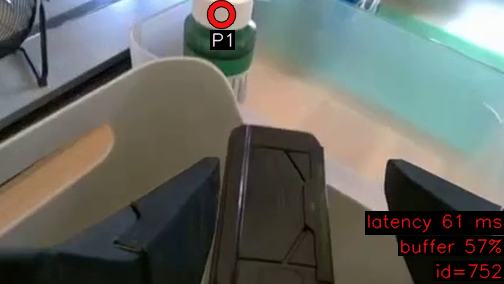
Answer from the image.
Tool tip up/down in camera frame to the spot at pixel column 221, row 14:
up
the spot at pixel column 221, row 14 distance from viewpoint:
16.5 cm
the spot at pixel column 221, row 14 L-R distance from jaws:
3.0 cm left
